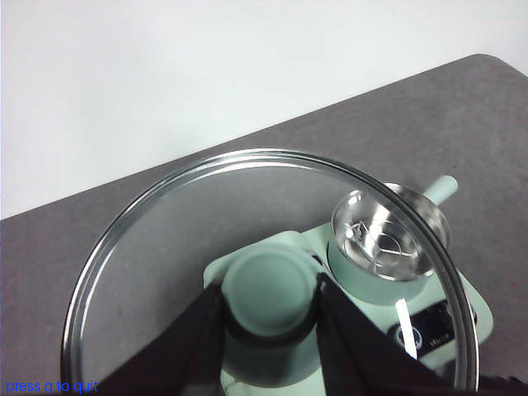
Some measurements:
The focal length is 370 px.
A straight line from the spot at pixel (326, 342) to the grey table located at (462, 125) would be 87.2 centimetres long.
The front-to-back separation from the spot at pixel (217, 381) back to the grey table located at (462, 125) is 72.9 centimetres.
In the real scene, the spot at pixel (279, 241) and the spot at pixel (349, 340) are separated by 48.7 centimetres, point to point.
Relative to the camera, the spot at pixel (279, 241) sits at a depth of 56.9 centimetres.
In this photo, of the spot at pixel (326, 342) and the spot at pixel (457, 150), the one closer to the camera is the spot at pixel (326, 342).
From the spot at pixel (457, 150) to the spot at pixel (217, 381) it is 81.2 centimetres.
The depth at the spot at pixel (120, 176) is 76.6 centimetres.
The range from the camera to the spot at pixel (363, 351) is 7.8 centimetres.
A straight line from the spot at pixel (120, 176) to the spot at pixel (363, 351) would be 76.5 centimetres long.
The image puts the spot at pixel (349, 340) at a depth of 8.3 centimetres.
